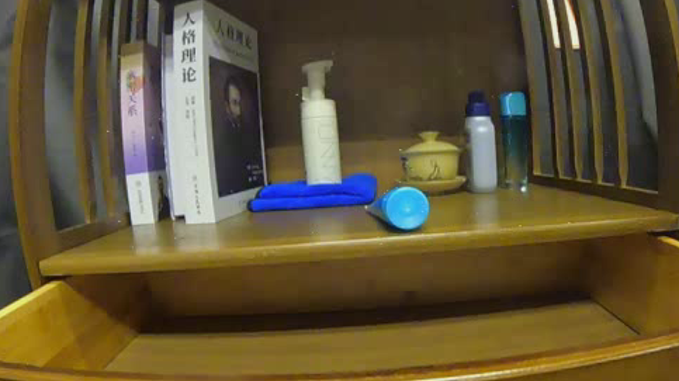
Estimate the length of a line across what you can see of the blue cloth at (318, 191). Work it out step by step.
Actual size ≈ 13.4 cm
Edges: (257, 196), (377, 188)
Size in pixels = sqrt((377 - 257)^2 + (196 - 188)^2) = 120 px
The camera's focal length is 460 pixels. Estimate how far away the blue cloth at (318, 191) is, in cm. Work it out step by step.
Depth = focal length * actual size / size in pixels = 460 * 13.4 / 120 = 51.4 cm
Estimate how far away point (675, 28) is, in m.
0.265
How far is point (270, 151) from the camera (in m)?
0.623
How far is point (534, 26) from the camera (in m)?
0.559
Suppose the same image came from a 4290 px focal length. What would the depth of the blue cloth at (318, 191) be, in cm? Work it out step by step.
Depth = focal length * actual size / size in pixels = 4290 * 13.4 / 120 = 479.1 cm
